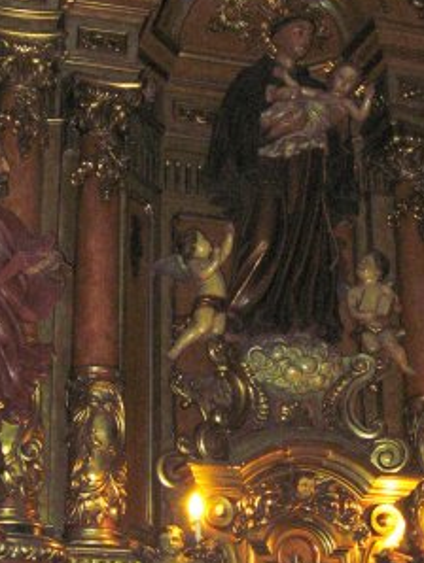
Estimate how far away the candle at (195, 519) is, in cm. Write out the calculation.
Edges: (194, 490), (198, 542)
True size ≈ 32.7 cm
Size in the image = sqrt((198 - 194)^2 + (542 - 490)^2) = 52 px
Focal length ≈ 1450 px
Distance from the camera = focal length * true size / size in the image = 1450 * 32.7 / 52 = 911.8 cm
